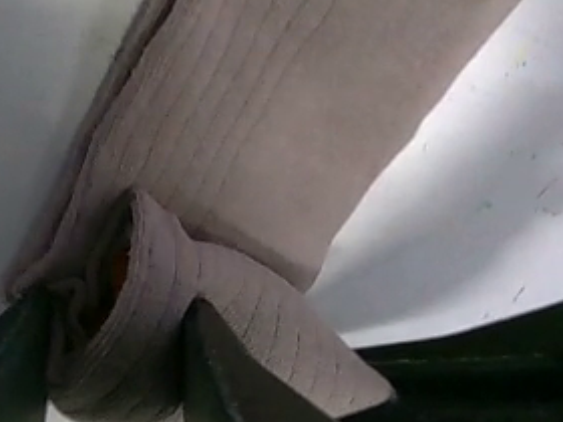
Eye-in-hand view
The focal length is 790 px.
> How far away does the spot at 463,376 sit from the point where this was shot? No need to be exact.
That's 0.18 meters.
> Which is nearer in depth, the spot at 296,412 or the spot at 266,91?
That would be the spot at 296,412.
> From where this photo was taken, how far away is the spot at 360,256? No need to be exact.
Maybe 0.22 meters.
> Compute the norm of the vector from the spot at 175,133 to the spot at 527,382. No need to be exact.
0.10 meters or so.
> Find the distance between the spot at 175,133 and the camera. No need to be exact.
I'd say 0.15 meters.
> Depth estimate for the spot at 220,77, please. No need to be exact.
The spot at 220,77 sits about 0.15 meters away.
